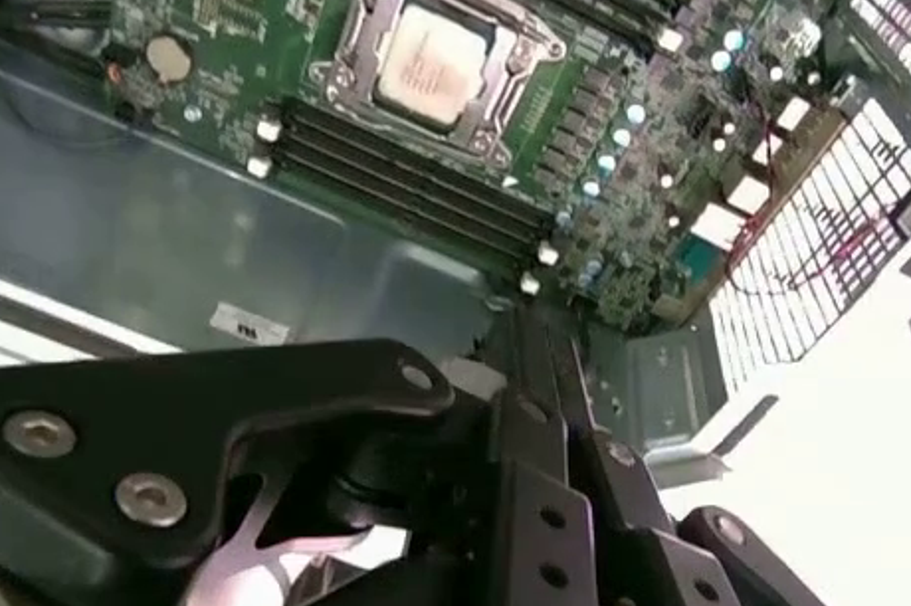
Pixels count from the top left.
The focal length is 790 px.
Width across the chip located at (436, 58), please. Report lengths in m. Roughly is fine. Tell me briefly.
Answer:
The width of the chip located at (436, 58) is 0.04 metres.
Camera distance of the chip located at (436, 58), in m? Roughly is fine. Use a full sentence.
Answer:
In camera coordinates, the chip located at (436, 58) has a depth of 0.35 metres.
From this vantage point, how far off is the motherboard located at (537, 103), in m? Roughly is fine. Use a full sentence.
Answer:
The estimated depth of the motherboard located at (537, 103) from the camera is 0.36 metres.
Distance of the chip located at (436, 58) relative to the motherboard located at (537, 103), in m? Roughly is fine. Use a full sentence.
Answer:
Measured point to point, the motherboard located at (537, 103) and the chip located at (436, 58) are 0.05 metres apart.
